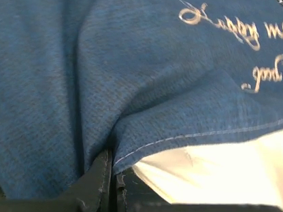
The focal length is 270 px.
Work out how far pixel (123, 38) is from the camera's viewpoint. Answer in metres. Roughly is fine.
That's 0.20 m.
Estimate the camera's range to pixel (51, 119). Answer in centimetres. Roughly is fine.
Approximately 16 cm.
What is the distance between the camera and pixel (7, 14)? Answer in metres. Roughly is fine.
0.19 m or so.
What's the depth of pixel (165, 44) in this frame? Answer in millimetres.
Depth: 205 mm.
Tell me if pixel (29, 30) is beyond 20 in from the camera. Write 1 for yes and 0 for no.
0
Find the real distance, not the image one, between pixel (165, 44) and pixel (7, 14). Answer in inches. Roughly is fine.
That's roughly 5 in.
